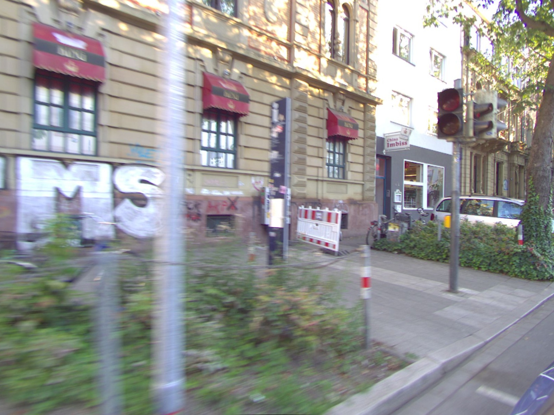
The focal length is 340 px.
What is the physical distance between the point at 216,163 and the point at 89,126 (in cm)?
308

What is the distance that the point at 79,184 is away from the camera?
6878mm

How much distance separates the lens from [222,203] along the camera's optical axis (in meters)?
9.01

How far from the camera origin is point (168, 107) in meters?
2.19

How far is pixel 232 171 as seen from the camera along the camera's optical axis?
9.22 meters

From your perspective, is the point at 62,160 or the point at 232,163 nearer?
the point at 62,160

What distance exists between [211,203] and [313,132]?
4480mm

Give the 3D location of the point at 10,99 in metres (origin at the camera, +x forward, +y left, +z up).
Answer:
(6.13, 4.80, 1.87)

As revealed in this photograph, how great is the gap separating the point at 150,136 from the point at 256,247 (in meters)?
4.45

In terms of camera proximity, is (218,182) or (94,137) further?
(218,182)

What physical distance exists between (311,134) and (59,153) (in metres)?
7.25

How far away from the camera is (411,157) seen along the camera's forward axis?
15.6 metres

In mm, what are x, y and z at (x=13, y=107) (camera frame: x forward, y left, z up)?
(6168, 4761, 1744)

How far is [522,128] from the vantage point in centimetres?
2586

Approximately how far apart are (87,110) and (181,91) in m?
6.02

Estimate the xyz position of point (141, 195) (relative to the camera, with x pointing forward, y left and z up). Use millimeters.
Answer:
(7673, 3040, 251)

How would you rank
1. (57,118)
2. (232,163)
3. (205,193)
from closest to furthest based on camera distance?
(57,118) → (205,193) → (232,163)

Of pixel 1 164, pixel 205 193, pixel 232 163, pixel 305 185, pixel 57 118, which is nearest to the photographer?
pixel 1 164

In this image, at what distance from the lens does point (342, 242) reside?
10.5m

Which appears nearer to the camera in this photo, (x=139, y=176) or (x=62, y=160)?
(x=62, y=160)

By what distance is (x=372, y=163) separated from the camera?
1325cm

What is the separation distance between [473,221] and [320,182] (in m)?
4.72

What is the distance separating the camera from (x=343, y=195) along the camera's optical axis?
40.3ft
